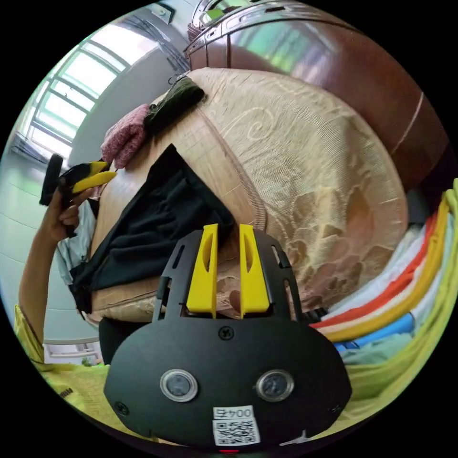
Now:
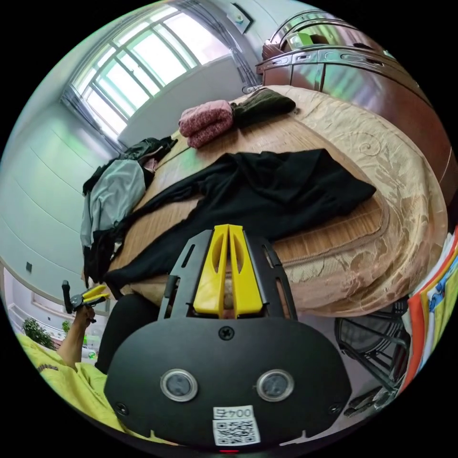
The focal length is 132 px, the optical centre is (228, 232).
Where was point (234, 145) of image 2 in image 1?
[147, 159]
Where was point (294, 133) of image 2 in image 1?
[192, 131]
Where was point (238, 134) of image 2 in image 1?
[152, 144]
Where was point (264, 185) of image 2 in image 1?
[151, 215]
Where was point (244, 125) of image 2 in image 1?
[157, 131]
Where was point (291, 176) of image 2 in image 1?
[167, 202]
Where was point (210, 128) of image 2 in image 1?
[127, 145]
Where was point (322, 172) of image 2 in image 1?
[192, 189]
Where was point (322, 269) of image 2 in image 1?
hidden
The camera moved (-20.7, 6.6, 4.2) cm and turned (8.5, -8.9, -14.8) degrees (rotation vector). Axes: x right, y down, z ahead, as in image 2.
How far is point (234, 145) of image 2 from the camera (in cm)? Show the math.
In image 1: (147, 159)
Lens distortion: too large to triangulate
Estimated depth ≈ 47.2 cm
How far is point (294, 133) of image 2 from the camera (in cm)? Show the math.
In image 1: (192, 131)
Lens distortion: too large to triangulate
Estimated depth ≈ 35.0 cm
